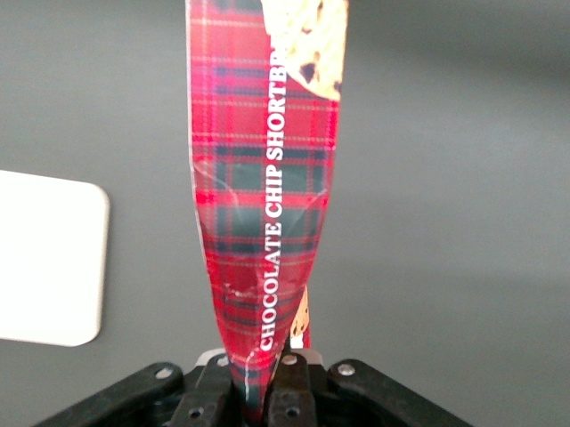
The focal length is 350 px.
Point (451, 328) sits 54 centimetres from the camera.
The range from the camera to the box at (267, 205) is 10 centimetres.
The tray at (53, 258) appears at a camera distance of 50 centimetres.
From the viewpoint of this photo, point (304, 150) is 9 centimetres away.
